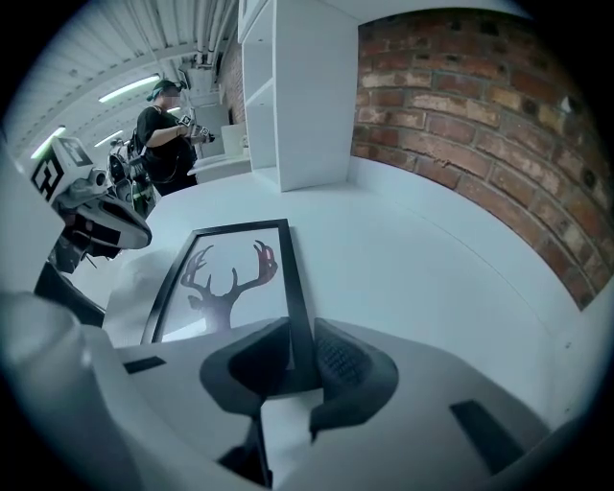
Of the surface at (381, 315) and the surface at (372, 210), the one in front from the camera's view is the surface at (381, 315).
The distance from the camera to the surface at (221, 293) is 5 in.
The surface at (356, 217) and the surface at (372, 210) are 2 in apart.
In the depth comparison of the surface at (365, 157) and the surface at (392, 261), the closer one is the surface at (392, 261).
